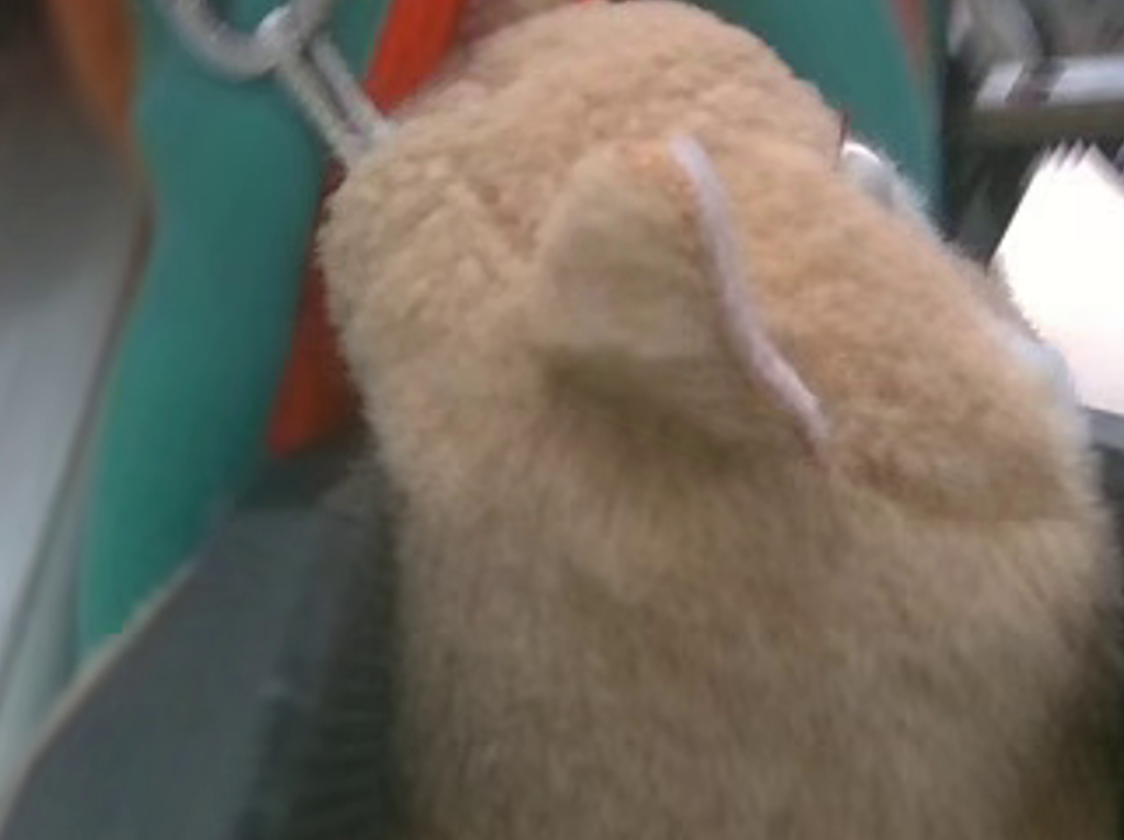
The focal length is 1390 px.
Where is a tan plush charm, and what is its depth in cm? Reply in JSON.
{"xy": [761, 642], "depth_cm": 7.8}
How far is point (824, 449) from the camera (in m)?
0.077
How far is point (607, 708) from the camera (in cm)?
7.9
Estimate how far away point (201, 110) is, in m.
0.092
